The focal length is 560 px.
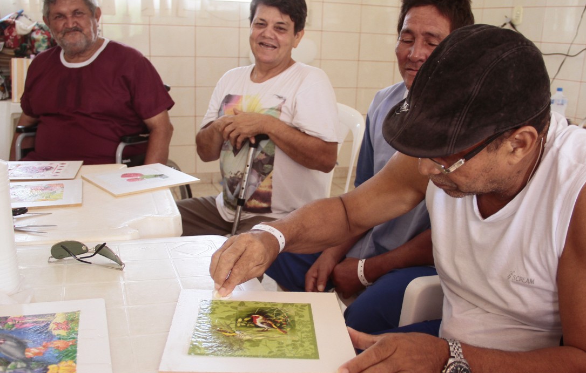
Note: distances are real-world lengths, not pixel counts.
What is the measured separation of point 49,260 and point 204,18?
326 centimetres

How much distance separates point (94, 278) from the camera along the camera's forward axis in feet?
3.62

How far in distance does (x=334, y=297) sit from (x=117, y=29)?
3.44 meters

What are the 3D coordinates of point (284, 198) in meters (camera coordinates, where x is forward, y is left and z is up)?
(2.17, 0.03, -0.05)

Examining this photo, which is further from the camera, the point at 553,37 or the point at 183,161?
the point at 183,161

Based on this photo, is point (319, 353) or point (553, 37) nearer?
point (319, 353)

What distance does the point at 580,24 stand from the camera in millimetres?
3405

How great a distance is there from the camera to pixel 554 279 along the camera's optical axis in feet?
3.40

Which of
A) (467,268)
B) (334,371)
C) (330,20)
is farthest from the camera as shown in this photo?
(330,20)

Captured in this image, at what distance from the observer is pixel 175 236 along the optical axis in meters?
1.44

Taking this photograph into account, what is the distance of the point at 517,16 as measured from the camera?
12.5 feet

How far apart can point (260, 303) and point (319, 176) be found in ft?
4.18

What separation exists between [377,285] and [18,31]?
2.84 meters

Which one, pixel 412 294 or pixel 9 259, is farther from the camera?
pixel 412 294

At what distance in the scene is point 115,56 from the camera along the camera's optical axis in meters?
2.63

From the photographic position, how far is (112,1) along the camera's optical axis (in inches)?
151

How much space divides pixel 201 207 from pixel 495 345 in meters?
1.47

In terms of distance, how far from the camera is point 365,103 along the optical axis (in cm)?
466

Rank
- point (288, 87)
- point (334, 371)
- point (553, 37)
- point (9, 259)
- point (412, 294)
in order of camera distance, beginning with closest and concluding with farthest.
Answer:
point (334, 371), point (9, 259), point (412, 294), point (288, 87), point (553, 37)

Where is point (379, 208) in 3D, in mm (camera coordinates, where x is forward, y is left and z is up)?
(1490, -232, -59)

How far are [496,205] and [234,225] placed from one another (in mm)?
1205

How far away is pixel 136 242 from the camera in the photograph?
51.1 inches

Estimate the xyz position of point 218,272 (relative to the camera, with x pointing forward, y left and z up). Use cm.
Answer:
(108, 14, -17)
